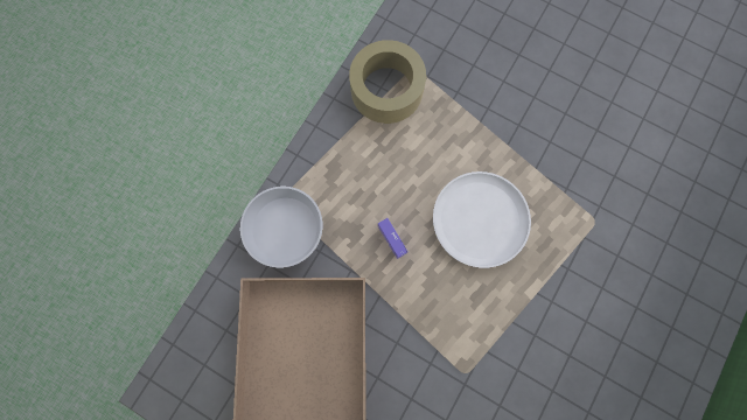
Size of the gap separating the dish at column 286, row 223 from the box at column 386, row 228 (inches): 3.1 inches
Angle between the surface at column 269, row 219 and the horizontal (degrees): 0 degrees
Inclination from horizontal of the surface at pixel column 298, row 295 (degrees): 0 degrees
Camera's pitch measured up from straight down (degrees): 12 degrees
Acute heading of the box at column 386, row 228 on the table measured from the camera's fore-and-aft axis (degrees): 30 degrees
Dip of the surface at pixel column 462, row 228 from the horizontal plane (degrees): 0 degrees
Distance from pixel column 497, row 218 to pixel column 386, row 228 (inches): 6.6 inches
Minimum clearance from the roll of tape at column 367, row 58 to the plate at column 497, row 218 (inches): 4.9 inches
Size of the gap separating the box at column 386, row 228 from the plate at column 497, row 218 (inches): 1.9 inches
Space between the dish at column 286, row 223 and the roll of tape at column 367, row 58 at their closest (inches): 6.1 inches
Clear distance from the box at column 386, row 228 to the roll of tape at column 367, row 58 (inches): 6.1 inches
